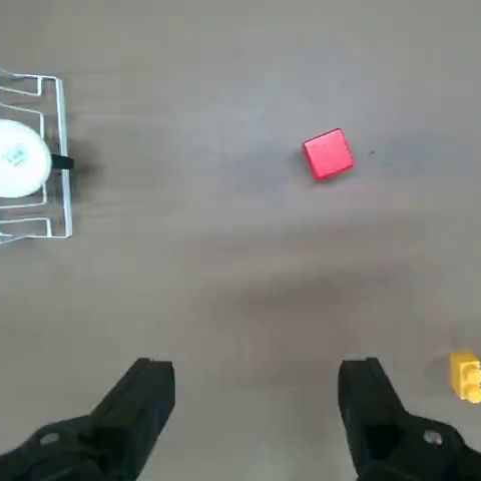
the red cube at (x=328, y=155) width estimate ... 0.053 m.
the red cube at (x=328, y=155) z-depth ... 0.456 m.
